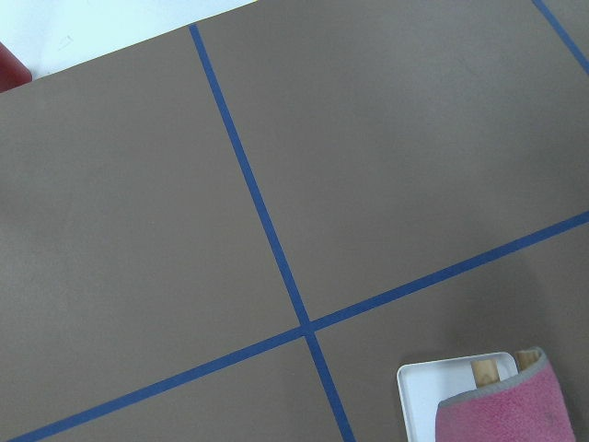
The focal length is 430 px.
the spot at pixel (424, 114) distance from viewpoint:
0.476 m.
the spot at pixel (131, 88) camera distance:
0.517 m.
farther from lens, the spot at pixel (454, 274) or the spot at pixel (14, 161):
The spot at pixel (14, 161).
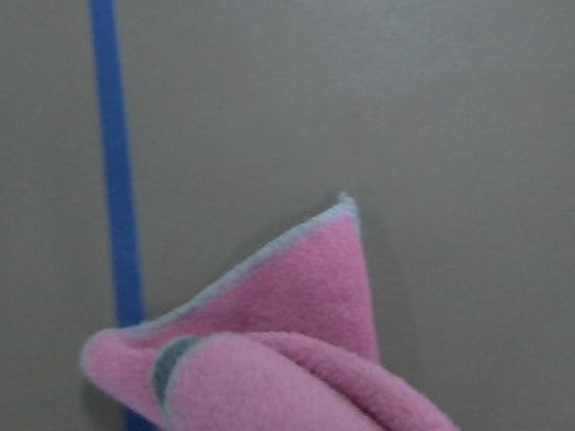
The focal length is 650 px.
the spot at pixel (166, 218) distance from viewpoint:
0.248 m.
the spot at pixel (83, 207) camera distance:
0.250 m.
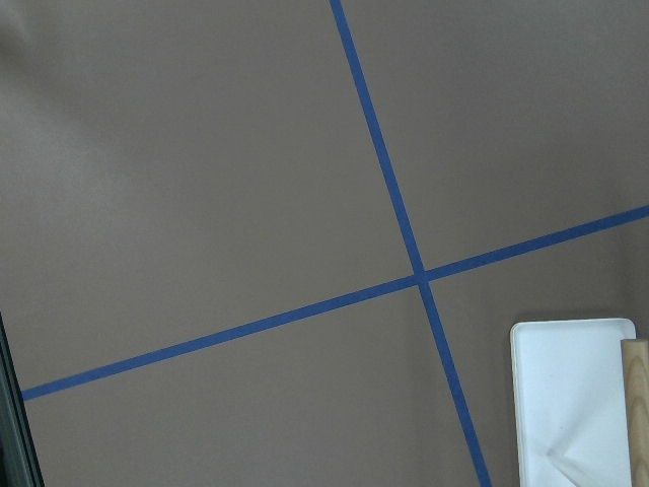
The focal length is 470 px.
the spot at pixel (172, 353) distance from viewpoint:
0.445 m.
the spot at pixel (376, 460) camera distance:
0.427 m.
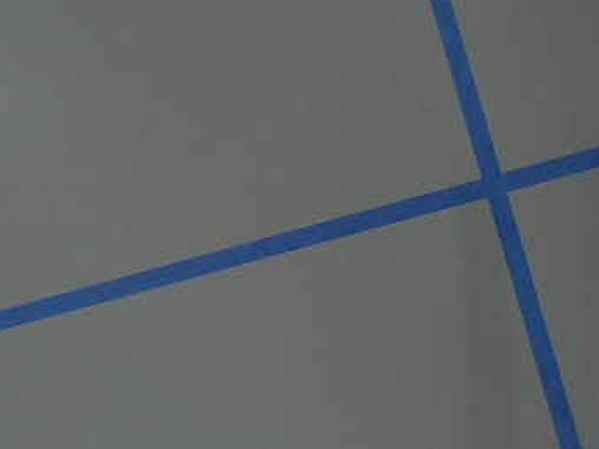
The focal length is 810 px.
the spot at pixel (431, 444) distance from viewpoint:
0.407 m.
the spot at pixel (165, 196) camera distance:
0.414 m.
